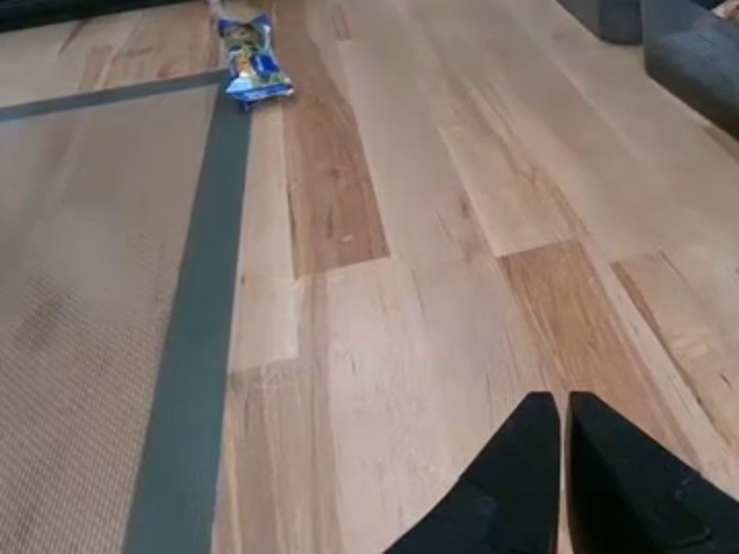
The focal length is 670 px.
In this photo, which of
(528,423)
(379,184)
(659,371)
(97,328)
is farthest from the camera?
(379,184)

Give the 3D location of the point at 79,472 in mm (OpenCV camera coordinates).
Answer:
(-98, 68, 248)

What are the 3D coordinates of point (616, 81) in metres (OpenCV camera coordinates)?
(0.154, -0.123, 0.400)

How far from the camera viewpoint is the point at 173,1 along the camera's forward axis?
0.68 metres

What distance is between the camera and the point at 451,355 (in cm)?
25.1

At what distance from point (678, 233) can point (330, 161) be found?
0.638 feet

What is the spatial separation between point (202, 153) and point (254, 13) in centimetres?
24.6

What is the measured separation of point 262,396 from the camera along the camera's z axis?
0.843 ft

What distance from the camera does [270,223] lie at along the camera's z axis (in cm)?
34.7

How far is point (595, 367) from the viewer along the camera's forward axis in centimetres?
23.1

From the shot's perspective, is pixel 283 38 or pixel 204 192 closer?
pixel 204 192

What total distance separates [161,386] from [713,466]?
0.20m

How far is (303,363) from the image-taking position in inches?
10.45

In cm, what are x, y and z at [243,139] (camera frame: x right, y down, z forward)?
(-7.3, -8.3, 42.6)

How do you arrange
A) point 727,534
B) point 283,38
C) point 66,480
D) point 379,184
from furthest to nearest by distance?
point 283,38, point 379,184, point 66,480, point 727,534

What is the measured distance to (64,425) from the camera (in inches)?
10.52

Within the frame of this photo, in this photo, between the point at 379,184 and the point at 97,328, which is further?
the point at 379,184

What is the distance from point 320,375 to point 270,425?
2.6cm

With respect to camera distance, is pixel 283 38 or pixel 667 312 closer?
pixel 667 312

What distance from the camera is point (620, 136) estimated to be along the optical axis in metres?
0.35

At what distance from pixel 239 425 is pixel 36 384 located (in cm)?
9.4

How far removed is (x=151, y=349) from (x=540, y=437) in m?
0.24

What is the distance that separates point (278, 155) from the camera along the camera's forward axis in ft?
1.32
